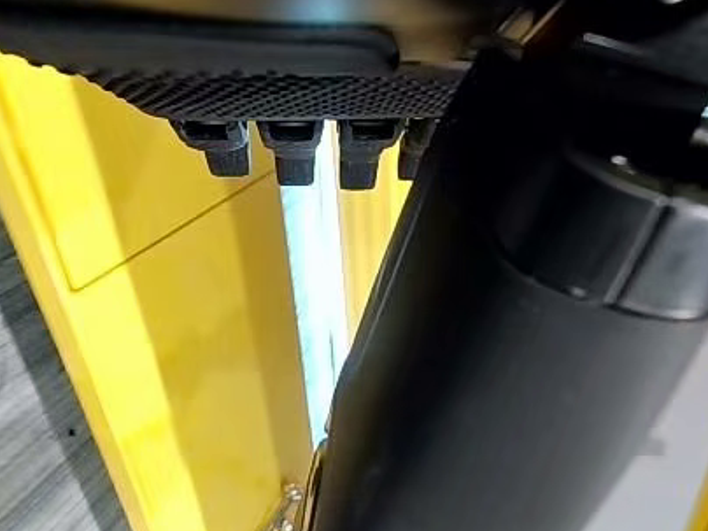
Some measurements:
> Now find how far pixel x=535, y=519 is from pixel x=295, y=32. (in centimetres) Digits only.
6.8
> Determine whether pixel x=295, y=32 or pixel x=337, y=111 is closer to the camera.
pixel x=295, y=32
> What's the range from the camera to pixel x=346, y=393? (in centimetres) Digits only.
7.8
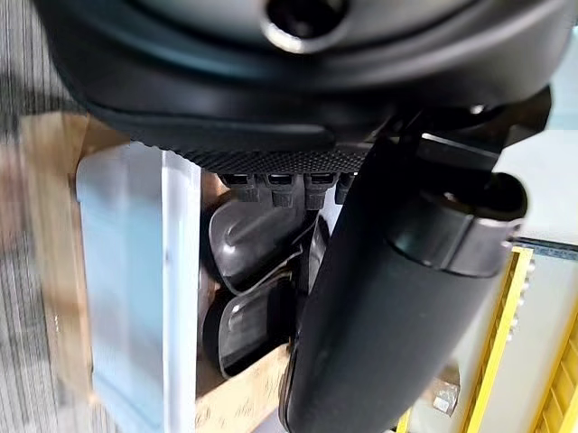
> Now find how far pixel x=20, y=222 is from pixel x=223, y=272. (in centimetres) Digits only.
42.5
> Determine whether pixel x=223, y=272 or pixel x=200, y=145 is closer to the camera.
pixel x=200, y=145
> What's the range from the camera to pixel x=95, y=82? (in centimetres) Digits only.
5.3
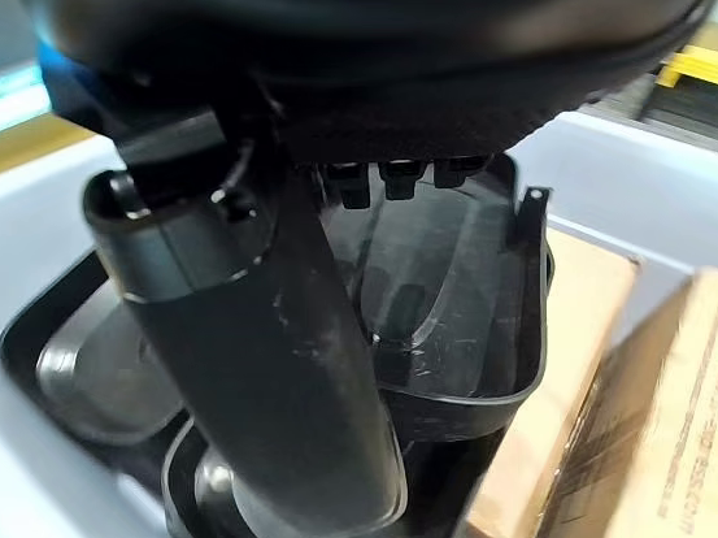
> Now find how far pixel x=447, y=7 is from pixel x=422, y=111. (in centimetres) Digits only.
1.4
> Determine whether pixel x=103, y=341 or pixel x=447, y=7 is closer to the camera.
pixel x=447, y=7
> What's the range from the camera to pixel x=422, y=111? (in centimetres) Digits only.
5.6
